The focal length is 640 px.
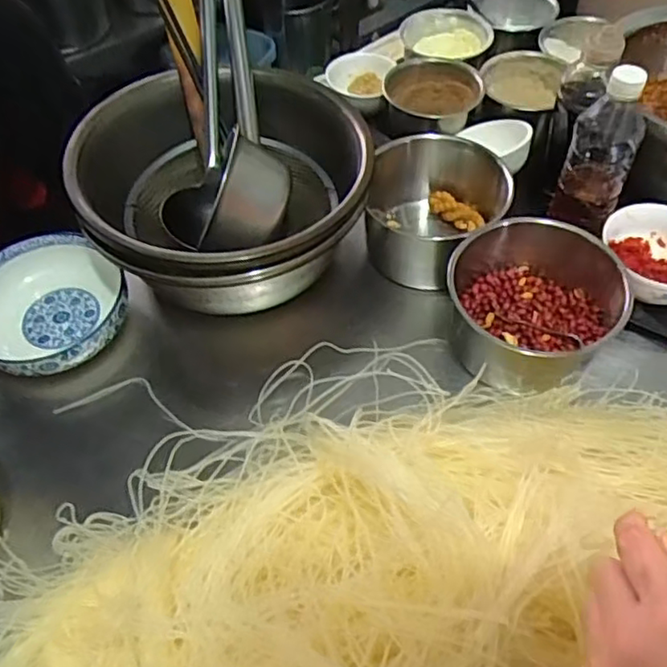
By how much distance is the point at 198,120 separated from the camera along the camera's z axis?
768 millimetres

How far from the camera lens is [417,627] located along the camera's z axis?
402 millimetres

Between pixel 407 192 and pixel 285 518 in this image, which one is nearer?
pixel 285 518

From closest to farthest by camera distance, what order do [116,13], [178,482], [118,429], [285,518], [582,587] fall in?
[582,587]
[285,518]
[178,482]
[118,429]
[116,13]

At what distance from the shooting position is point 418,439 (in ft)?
1.671

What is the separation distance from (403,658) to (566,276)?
484 millimetres

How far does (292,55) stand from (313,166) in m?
1.373

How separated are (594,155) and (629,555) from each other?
49.1 centimetres

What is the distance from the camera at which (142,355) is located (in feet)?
2.392

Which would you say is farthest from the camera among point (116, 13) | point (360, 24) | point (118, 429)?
point (360, 24)

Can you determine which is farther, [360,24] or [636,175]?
[360,24]

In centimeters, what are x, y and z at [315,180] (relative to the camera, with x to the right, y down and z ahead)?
(-2.2, -19.0, 79.5)

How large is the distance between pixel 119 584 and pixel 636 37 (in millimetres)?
858

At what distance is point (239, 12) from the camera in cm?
79.6

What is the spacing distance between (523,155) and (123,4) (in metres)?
1.286

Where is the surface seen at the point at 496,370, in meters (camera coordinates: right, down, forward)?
(0.163, 0.037, 0.643)

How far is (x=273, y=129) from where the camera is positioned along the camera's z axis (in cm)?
80.2

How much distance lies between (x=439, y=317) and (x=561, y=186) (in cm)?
20.0

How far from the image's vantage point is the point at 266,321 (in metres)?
0.733

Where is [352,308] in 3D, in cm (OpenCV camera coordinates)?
(2.2, -2.8, 74.2)

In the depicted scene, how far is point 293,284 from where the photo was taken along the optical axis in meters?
0.684

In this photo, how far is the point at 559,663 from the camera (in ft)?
1.521

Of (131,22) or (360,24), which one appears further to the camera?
(360,24)
